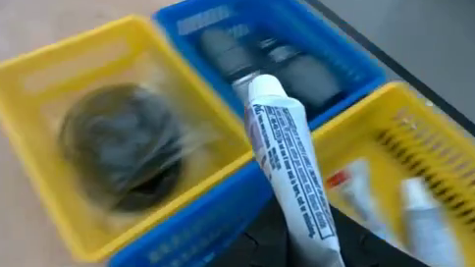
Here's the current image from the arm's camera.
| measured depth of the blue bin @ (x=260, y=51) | 27.5 cm |
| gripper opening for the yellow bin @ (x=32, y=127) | 11.3 cm |
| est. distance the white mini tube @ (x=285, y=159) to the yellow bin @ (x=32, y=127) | 20.9 cm |
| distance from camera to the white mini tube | 7.7 cm |
